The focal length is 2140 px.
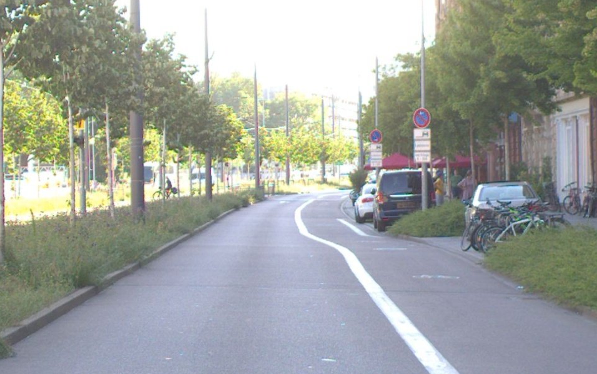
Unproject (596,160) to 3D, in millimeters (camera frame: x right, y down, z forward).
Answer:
(11122, -985, 79845)

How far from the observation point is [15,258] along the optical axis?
95.5ft

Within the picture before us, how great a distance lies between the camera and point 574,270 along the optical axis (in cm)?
3042

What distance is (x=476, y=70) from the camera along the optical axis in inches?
2338

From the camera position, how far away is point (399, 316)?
25.8 m

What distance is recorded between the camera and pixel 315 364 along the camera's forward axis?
18.6m

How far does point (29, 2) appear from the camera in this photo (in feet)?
92.5

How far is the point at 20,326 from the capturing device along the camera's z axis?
20.6 m

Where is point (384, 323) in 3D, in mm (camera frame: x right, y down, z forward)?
(983, 1540, 24434)

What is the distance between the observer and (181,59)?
5930 cm

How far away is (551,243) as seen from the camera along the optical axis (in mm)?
37456
